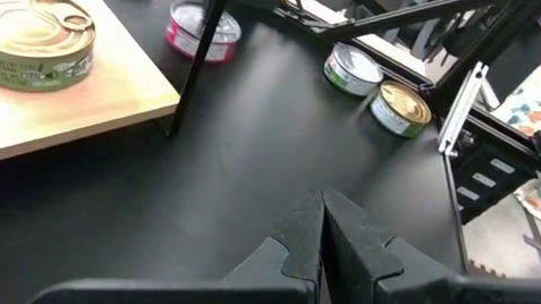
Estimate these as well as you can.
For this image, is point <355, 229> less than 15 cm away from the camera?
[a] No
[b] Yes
b

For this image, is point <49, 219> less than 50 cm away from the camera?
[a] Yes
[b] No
a

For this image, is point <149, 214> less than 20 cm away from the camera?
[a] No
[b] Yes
a

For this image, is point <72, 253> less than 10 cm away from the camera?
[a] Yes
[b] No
b

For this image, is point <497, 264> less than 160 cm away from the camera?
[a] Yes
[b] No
b

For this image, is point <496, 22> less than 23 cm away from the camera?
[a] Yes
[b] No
b

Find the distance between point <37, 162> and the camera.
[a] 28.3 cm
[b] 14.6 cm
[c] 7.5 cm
a

